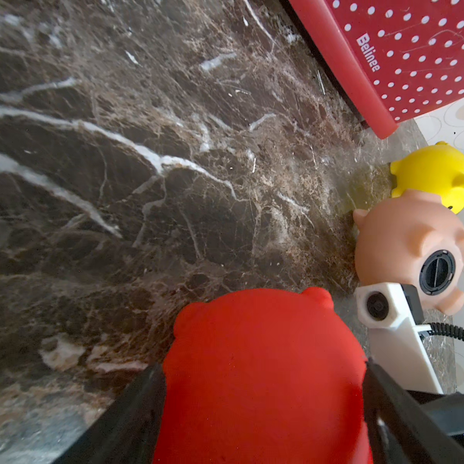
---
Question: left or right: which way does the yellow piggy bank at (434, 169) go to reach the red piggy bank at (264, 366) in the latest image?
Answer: left

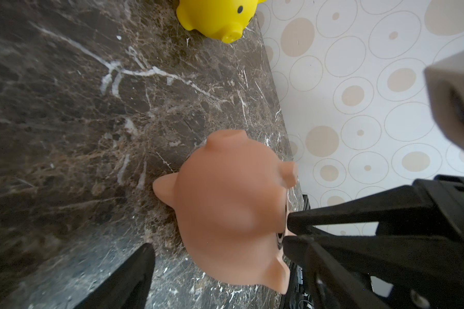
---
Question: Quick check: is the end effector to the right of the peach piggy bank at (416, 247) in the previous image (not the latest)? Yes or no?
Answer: no

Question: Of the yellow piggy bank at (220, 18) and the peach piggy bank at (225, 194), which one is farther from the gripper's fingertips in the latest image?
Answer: the yellow piggy bank

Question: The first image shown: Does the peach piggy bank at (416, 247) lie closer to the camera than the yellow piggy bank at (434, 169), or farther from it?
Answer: closer

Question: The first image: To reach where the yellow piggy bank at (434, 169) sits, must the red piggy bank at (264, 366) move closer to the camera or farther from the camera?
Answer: farther

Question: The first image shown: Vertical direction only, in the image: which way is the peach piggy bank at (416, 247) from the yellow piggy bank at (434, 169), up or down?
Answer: down

